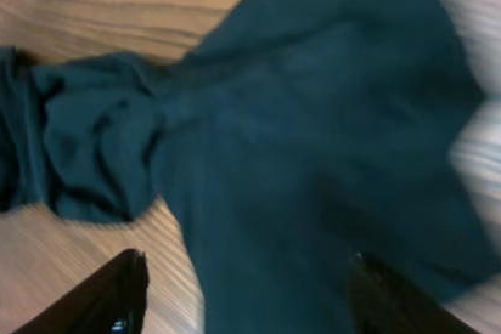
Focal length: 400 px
The gap from the gripper tips to the black cloth at [286, 134] is around 0.112 metres.
